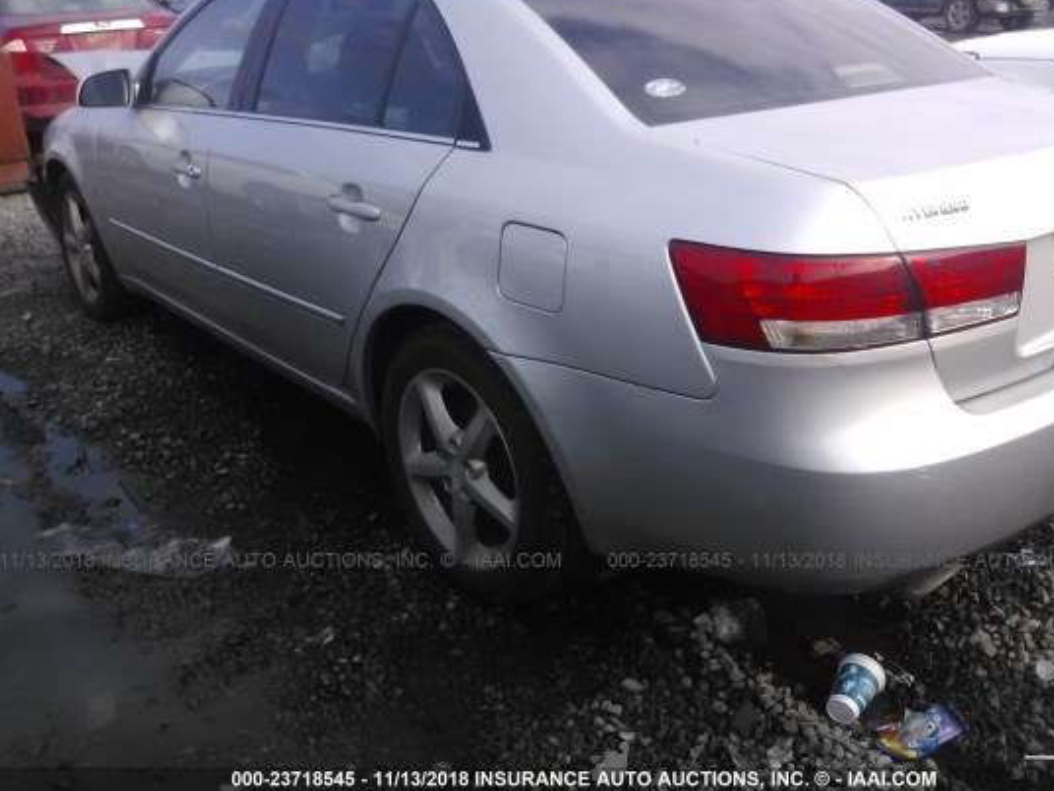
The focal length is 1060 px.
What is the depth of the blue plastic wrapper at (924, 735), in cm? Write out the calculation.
Endpoints: (882, 751), (949, 712)
True size ≈ 16.3 cm
Size in pixels = √((949 - 882)² + (751 - 712)²) = 78 px
Depth = focal length × true size / size in pixels = 1060 × 16.3 / 78 = 221.5 cm
